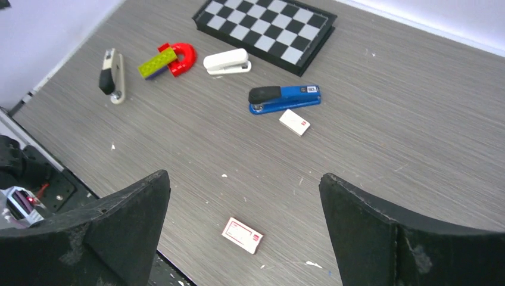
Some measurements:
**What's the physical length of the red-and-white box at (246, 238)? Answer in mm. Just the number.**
68

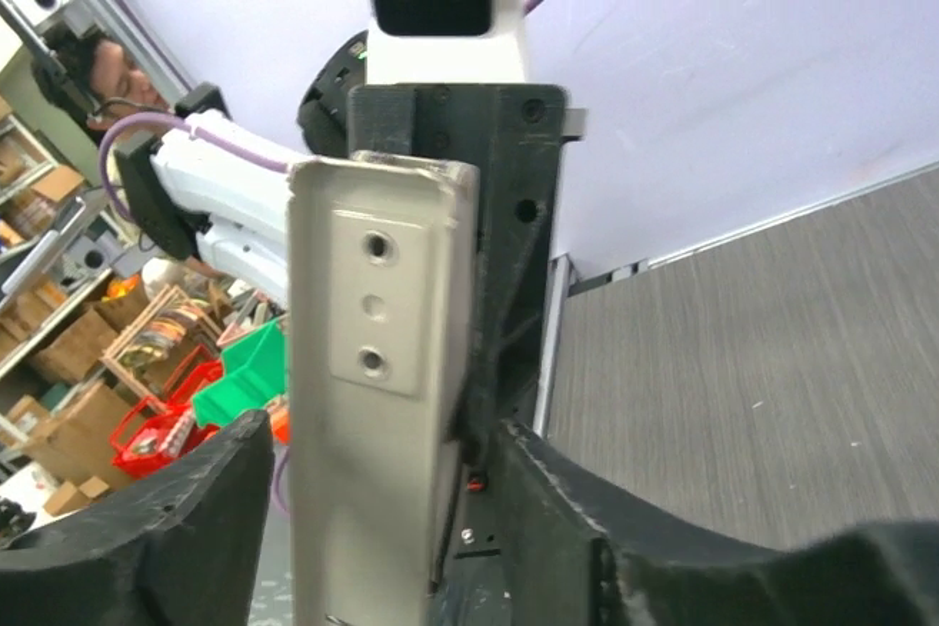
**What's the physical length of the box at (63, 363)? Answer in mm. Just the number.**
445

